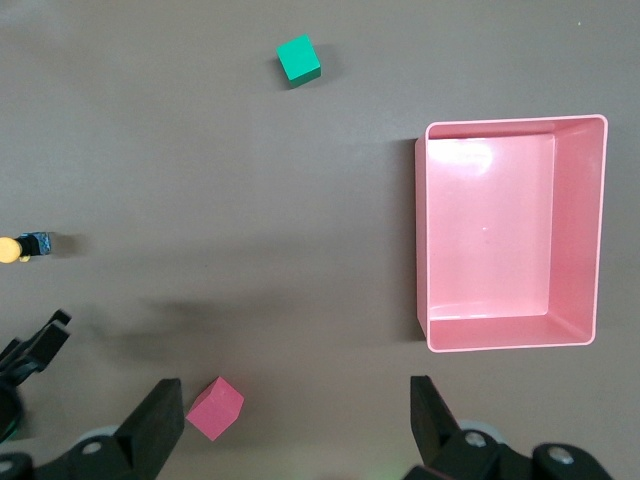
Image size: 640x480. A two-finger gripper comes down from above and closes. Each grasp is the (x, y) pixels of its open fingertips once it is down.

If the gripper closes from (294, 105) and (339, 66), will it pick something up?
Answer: No

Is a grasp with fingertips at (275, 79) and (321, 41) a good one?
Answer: Yes

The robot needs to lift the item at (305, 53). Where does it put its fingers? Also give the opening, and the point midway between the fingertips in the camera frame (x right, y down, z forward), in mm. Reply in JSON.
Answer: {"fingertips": [[278, 74], [320, 54]], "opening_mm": 70, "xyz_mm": [-34, -266, 578]}

